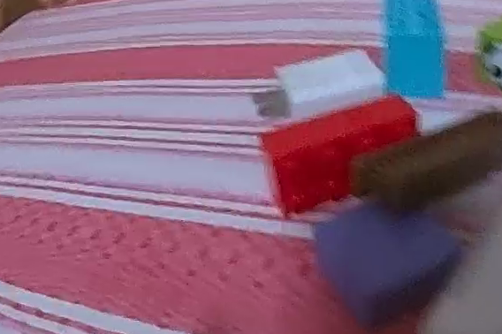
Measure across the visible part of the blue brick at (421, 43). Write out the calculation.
Actual size: about 3.0 cm
Endpoints: (384, 43), (444, 43)
Apparent size = 444 - 384 = 60 px
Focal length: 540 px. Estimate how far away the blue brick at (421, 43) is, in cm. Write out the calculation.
Depth = focal length * actual size / apparent size = 540 * 3.0 / 60 = 27.0 cm
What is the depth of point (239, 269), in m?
0.20
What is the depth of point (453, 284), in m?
0.16
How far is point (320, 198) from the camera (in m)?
0.21
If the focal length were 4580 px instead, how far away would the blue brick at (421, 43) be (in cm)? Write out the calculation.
Depth = focal length * actual size / apparent size = 4580 * 3.0 / 60 = 229.0 cm
